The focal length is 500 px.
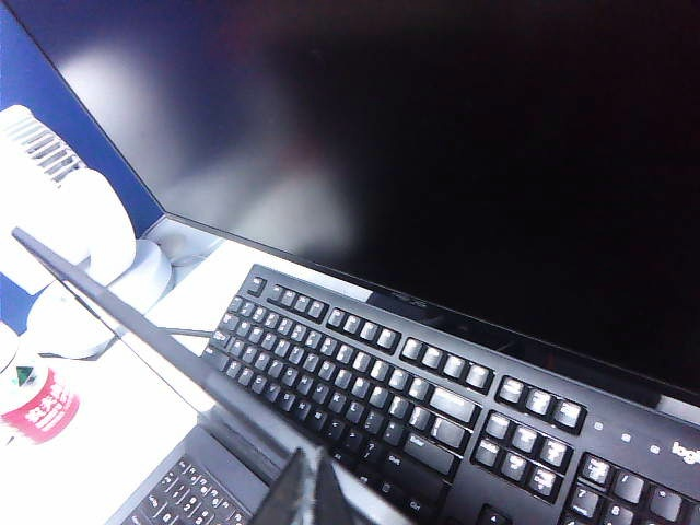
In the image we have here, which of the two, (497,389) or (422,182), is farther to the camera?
(497,389)

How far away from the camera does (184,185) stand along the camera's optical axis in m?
0.43

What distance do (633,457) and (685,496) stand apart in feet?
0.10

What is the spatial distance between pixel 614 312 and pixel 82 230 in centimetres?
55.4

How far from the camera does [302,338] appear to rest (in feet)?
1.54

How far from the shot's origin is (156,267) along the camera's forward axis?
2.225 ft

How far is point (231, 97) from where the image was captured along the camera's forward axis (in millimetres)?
283

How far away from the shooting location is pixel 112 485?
1.519ft

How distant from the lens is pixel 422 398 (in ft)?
1.25

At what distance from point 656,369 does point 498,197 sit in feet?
0.37

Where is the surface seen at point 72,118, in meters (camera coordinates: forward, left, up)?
(0.686, 0.389, 0.195)

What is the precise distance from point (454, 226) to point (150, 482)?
374mm

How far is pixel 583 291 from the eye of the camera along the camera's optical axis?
0.22 meters

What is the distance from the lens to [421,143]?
0.22 metres

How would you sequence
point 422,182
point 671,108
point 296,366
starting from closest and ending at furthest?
point 671,108
point 422,182
point 296,366

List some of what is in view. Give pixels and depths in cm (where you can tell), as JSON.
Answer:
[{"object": "white fan", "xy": [65, 229], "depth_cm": 56.4}, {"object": "separate black keyboard", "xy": [438, 388], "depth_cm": 38.1}, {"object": "big dark monitor", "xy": [438, 142], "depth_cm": 21.0}, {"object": "thin upright lid", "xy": [142, 333]}]

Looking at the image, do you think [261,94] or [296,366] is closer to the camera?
[261,94]

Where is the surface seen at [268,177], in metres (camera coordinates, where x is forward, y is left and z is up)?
(0.329, 0.058, 0.055)
